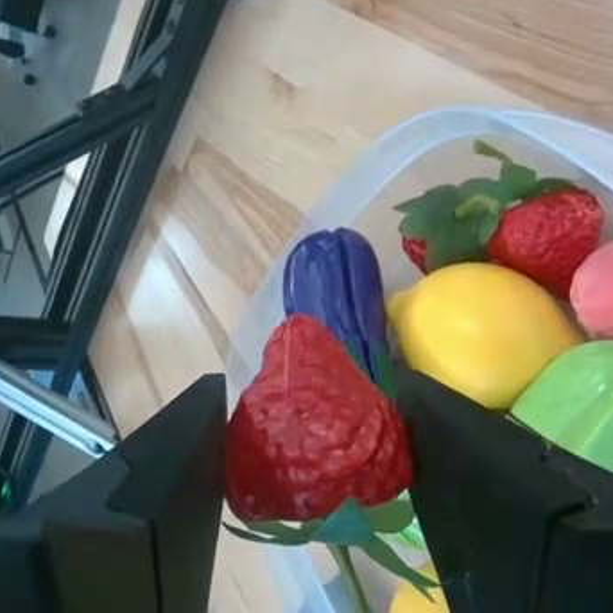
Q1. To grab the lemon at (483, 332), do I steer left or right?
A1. Right

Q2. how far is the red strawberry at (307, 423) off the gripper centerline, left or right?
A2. Left by 0.1 inches

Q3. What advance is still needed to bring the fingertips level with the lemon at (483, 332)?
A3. 2.0 inches

